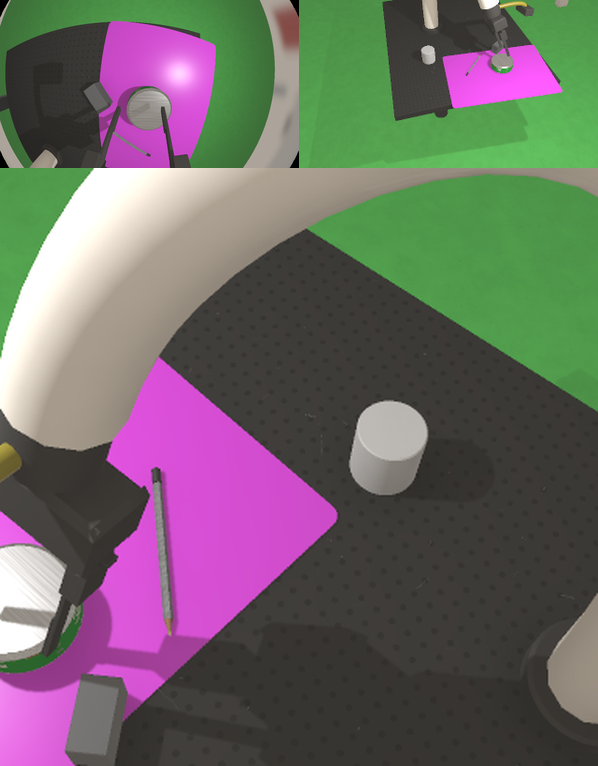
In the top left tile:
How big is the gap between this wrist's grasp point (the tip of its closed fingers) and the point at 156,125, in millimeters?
58

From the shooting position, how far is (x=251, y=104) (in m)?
1.236

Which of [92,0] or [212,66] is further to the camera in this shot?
[92,0]

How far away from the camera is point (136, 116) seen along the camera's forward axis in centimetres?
17.5

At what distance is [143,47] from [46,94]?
282 mm

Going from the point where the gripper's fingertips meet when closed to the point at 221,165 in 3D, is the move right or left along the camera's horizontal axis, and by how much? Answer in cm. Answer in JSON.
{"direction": "right", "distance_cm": 163.7}

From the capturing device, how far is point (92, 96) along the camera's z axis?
0.158m

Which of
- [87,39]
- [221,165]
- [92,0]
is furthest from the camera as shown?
[221,165]

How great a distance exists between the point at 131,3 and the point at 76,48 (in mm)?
930

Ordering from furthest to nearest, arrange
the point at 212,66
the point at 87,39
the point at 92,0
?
the point at 92,0 > the point at 212,66 > the point at 87,39

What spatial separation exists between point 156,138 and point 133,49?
21.2cm

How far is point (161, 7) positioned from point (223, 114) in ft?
4.949

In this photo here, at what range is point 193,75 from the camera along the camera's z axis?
0.726 feet

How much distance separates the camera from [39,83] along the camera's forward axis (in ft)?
0.532

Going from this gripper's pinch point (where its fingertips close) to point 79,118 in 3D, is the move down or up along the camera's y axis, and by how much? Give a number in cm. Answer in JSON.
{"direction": "down", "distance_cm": 4.5}

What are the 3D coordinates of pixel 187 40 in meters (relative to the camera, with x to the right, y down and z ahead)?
(0.088, -0.100, 0.210)

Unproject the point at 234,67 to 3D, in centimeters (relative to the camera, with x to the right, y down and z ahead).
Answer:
(118.3, -22.9, 104.3)

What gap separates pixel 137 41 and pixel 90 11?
993 mm

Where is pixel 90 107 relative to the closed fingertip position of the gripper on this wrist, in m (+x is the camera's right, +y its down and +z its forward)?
(-0.117, 0.015, 0.044)

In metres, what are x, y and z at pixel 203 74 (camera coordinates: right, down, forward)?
(0.131, -0.022, 0.225)

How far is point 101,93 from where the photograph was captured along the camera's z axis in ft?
0.551

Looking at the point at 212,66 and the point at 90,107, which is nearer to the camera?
the point at 90,107

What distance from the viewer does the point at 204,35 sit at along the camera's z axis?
0.918 m

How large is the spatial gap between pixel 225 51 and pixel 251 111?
5.004ft

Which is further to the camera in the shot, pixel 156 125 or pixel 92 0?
pixel 92 0

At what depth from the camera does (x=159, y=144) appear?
0.229 m

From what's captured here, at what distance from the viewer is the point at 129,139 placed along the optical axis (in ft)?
0.707
